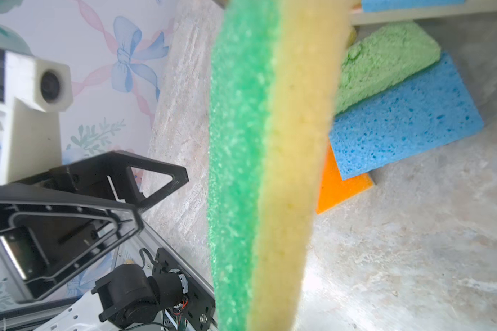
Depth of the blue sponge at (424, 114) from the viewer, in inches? 9 inches.
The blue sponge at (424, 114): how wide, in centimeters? 7 centimeters.
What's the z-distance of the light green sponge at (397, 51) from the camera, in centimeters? 23 centimeters.
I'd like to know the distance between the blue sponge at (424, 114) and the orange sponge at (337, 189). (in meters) 0.10 meters.
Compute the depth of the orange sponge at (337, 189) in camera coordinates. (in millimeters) 282 millimeters.
